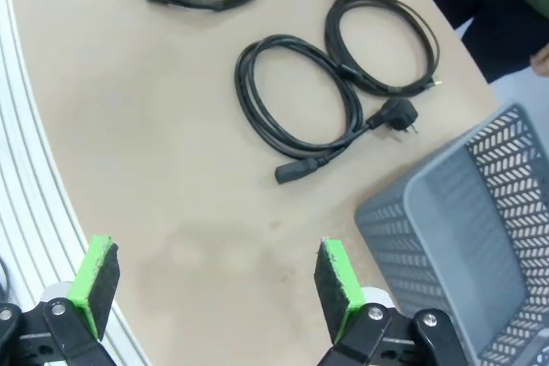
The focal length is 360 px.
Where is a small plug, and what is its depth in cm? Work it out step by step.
Pixel: (396, 112)
Opposite edges: (392, 98), (392, 128)
Apparent size = 128 - 98 = 30 px
Physical size ≈ 3.6 cm
Distance from the camera = focal length × physical size / apparent size = 360 × 3.6 / 30 = 43.2 cm
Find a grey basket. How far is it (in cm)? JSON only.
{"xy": [461, 235], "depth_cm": 39.9}
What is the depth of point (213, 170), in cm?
38.8
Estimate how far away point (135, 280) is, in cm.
34.7
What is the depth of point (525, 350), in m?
0.297
